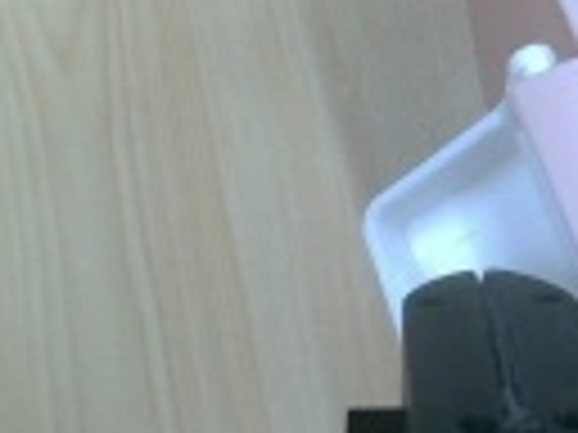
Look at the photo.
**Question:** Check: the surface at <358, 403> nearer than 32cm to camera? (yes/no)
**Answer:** yes

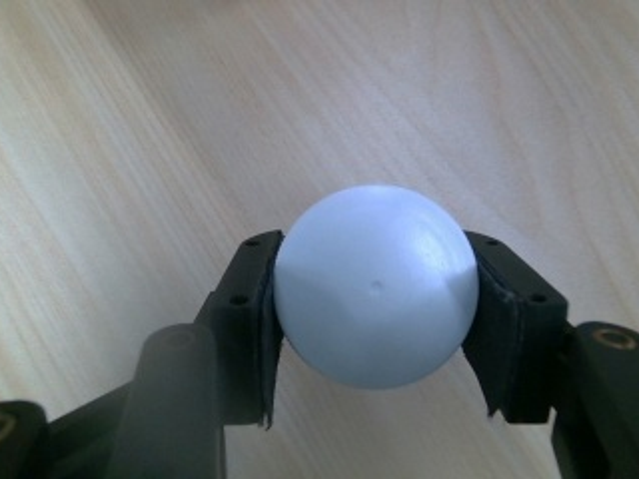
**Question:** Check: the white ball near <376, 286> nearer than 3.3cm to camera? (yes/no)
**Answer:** no

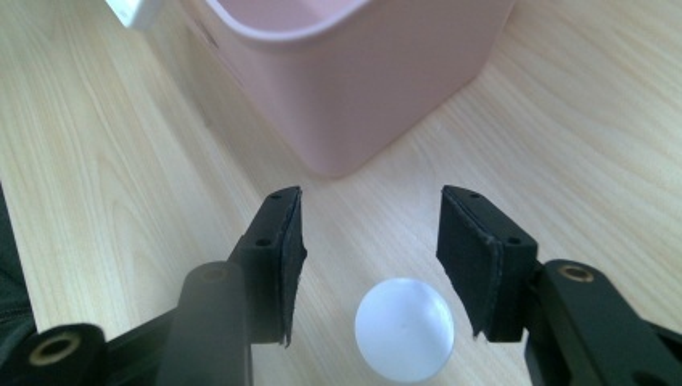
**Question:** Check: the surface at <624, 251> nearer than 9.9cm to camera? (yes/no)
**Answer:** no

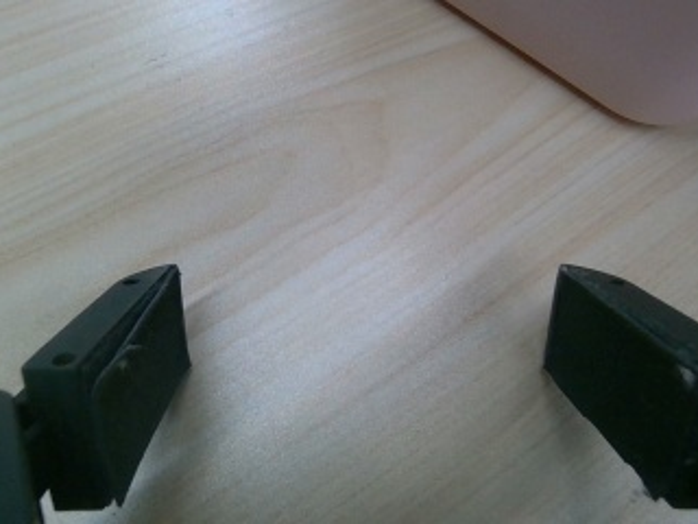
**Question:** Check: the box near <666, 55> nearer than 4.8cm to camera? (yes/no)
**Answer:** no

